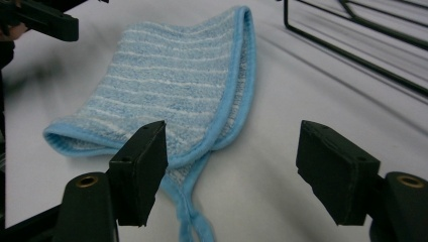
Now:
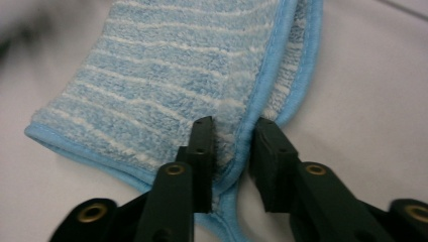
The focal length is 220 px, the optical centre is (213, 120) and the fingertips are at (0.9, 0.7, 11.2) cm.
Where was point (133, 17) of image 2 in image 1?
[131, 62]
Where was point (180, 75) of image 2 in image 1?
[165, 100]
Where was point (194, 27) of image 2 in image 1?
[174, 69]
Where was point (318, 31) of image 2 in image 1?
[254, 71]
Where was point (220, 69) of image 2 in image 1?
[192, 94]
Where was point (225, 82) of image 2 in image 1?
[197, 102]
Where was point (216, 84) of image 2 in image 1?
[190, 103]
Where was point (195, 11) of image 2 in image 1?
[175, 58]
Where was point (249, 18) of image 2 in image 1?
[212, 63]
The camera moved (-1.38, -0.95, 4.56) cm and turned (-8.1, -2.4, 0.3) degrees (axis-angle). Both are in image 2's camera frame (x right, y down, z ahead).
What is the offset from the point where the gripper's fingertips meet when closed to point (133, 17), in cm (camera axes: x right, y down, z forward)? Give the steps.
Match in image 1: (131, 62)
Lens distortion: small
With the camera's turn undone = (131, 62) rotated by (8.1, 2.4, -0.3) degrees = (137, 29)
Parallax in y = 29 - 17 = 12 px
Pixels from centre = 29 - 120 = -91 px
Depth = (focal length × move down - pixels from centre × move ahead) / parallax = (220 × (-0.95) - (-91) × 4.56) / 12 = (-209 - (-414.96)) / 12 = 205.96 / 12 = 17.2 cm
Right of the camera = (x - centre x) × depth / focal length = (133 - 213) × 17.2 / 220 = -6.3 cm
Down from the camera = (y - centre y) × depth / focal length = (17 - 120) × 17.2 / 220 = -8.1 cm
From the fingertips = (right, down, depth) - fingertips = (-6.3, -8.1, 17.2) - (0.9, 0.7, 11.2) = (-7.2, -8.8, 6.0) cm
Is that point where the fingertips would close? no
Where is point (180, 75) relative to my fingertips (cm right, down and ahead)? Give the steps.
Match in image 1: (165, 100)
Lens distortion: small
With the camera's turn undone = (165, 100) rotated by (8.1, 2.4, -0.3) degrees = (173, 69)
Parallax in x = 173 - 180 = -7 px, too small to triangulate
Depth by eye ≈ 12.7 cm
Right of the camera = (x - centre x) × depth / focal length = (180 - 213) × 12.7 / 220 = -1.9 cm
Down from the camera = (y - centre y) × depth / focal length = (75 - 120) × 12.7 / 220 = -2.6 cm
From the fingertips = (right, down, depth) - fingertips = (-1.9, -2.6, 12.7) - (0.9, 0.7, 11.2) = (-2.8, -3.3, 1.5) cm
Is that point where the fingertips would close? no
